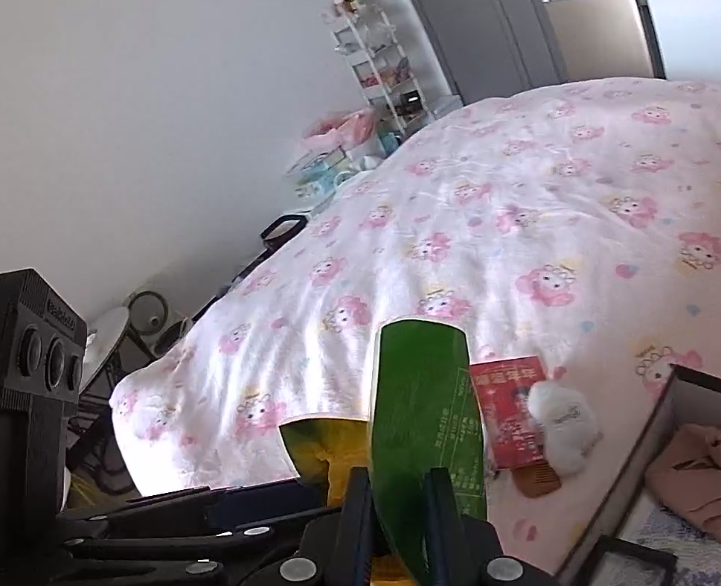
I want to know how far pixel 142,46 is from the camera. Measure in centimetres. Digits only. -> 180.7
Does pixel 428,291 appear deeper in the image than pixel 370,208? -> No.
Q: distance between pixel 432,110 and pixel 588,441, in centimetres? Digits only. -> 270.5
Need to know the nearer one: pixel 432,110 or pixel 588,441. -> pixel 588,441
What's the depth of pixel 542,254 in this frame, in centimetres? Digits only. -> 63.7
What is the true 3D distance from pixel 542,254 to pixel 691,151, in centimetres? Digits only. -> 41.3
Can you measure pixel 370,208 to pixel 428,291, in centimetres? Digits only. -> 38.1
